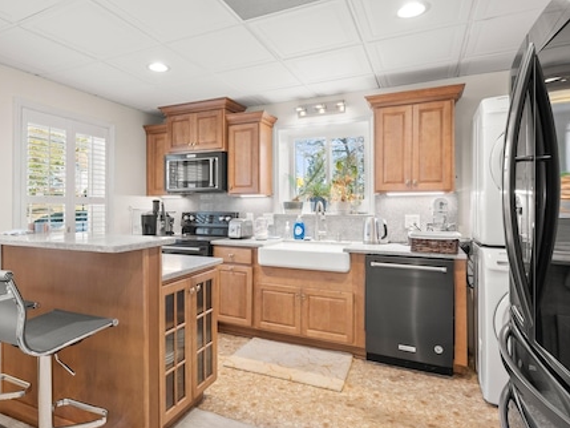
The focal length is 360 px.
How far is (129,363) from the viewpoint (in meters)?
1.87

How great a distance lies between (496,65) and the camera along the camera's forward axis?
334 centimetres

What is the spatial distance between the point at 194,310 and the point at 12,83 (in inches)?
104

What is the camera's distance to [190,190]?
13.8 ft

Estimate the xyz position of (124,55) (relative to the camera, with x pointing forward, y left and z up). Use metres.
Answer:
(2.73, 1.30, 1.28)

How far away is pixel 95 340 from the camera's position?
1.94 metres

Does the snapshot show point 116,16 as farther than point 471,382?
No

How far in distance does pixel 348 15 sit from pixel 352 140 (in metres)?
1.90

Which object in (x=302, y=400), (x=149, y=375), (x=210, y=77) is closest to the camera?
(x=149, y=375)

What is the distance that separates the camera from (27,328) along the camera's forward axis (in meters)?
1.60

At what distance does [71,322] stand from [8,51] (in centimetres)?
233

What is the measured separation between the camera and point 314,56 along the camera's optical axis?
9.67ft

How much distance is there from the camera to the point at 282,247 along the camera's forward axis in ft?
12.0

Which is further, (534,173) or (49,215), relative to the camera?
(49,215)

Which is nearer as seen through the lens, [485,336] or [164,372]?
[164,372]

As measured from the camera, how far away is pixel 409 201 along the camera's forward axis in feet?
12.6

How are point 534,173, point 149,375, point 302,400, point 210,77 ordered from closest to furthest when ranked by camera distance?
point 534,173 < point 149,375 < point 302,400 < point 210,77

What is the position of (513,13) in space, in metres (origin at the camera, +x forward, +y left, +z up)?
(2.39, -1.41, 1.26)

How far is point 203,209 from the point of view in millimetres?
4622

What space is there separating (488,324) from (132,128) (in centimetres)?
414

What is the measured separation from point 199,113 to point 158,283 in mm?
2744

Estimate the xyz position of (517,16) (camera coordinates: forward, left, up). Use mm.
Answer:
(2421, -1453, 1257)

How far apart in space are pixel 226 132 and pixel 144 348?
2792 millimetres
